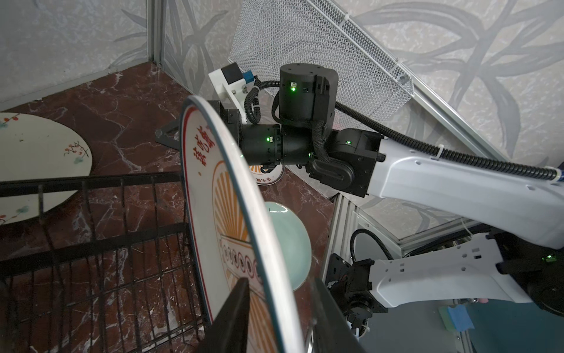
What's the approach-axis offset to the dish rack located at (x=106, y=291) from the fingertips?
Approximately 0.134 m

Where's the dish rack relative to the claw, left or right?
Left

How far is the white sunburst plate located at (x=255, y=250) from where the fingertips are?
Approximately 0.040 m

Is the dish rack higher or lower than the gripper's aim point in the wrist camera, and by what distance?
Down by 0.198 m

